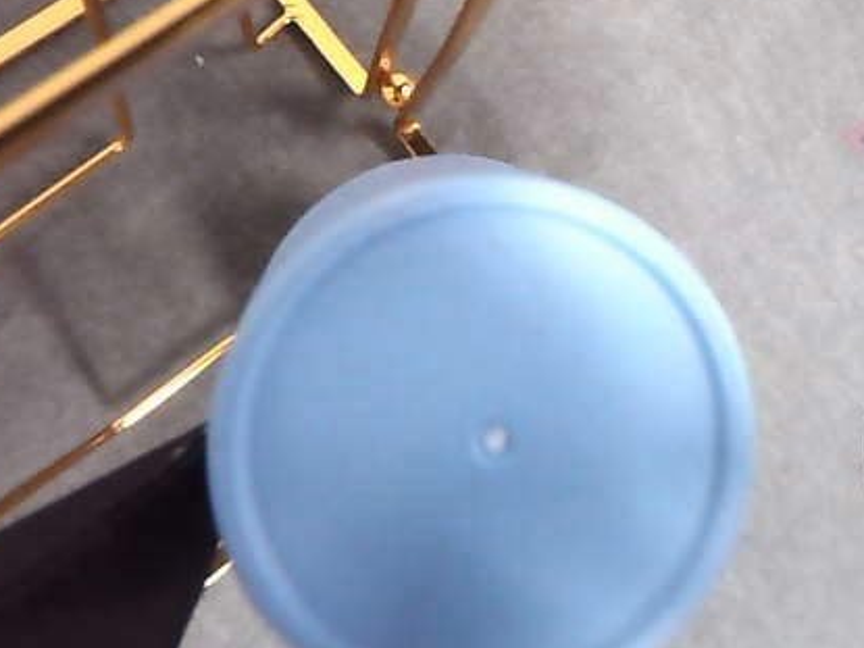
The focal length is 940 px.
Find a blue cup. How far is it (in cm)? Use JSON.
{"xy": [484, 424], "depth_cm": 9.5}
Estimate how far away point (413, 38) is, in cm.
25.5
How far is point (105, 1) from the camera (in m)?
0.237
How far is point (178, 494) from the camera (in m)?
0.112
